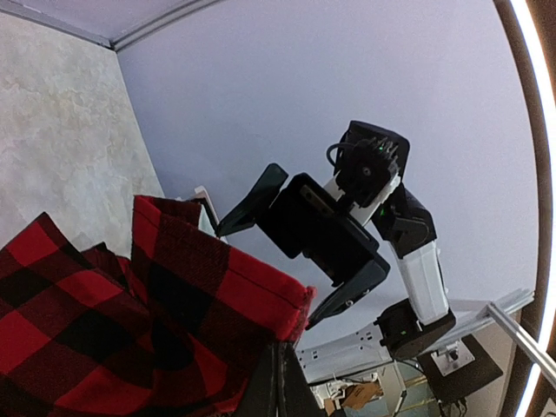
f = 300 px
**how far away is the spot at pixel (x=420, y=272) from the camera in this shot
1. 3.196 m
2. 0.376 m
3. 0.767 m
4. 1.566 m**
2

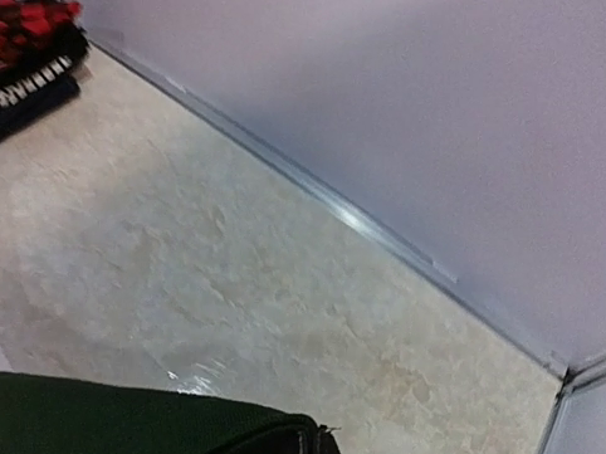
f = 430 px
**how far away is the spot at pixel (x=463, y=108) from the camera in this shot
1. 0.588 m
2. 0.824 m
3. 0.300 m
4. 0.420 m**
4

